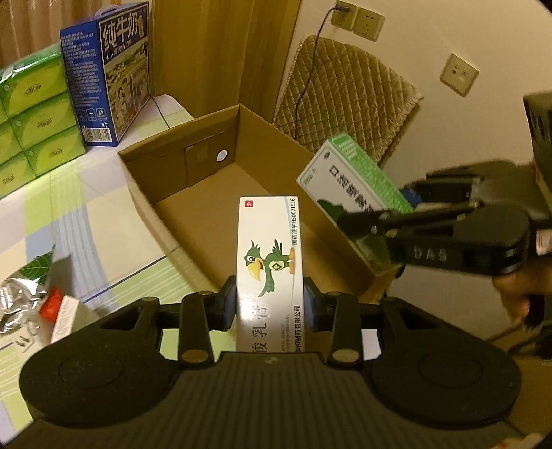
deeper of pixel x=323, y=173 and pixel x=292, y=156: Pixel x=292, y=156
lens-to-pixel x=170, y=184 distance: 402 millimetres
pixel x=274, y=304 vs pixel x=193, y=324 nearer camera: Pixel x=193, y=324
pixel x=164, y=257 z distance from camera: 359 millimetres
